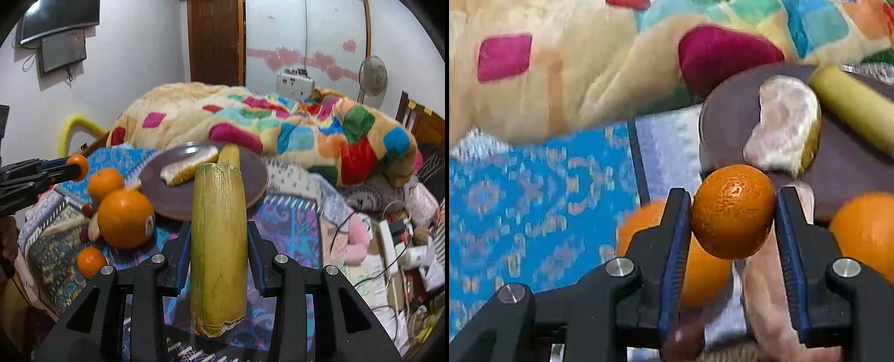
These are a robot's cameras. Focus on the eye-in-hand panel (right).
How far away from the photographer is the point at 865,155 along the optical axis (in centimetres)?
25.3

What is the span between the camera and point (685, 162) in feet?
0.916

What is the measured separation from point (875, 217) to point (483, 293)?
23.3 centimetres

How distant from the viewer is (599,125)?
0.464m

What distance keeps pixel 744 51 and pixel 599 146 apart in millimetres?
255

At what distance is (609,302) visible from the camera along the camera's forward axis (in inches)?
2.84

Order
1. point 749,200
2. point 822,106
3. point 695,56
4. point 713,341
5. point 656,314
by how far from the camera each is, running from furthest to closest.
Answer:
point 695,56 → point 822,106 → point 713,341 → point 749,200 → point 656,314

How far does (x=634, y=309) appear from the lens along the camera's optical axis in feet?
0.242

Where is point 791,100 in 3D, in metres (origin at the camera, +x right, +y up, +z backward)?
(0.097, 0.065, -0.280)

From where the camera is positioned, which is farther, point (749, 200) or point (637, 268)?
point (749, 200)

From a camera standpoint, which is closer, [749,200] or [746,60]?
[749,200]

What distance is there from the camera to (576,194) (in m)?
0.267

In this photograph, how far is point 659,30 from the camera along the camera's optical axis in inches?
17.92

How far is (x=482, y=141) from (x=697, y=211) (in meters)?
0.374

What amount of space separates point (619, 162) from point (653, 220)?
0.108 meters

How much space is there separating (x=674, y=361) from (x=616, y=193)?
0.424 ft

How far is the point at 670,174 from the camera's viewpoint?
27.3 centimetres

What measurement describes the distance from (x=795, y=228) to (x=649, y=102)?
39.3 centimetres

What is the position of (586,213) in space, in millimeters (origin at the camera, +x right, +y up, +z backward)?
(-61, -24, -254)

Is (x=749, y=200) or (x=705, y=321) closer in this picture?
(x=749, y=200)

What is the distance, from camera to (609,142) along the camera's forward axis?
0.304 meters

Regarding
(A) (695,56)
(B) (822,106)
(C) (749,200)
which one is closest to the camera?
(C) (749,200)

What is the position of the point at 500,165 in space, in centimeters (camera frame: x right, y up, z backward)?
(-14.7, 0.7, -28.8)
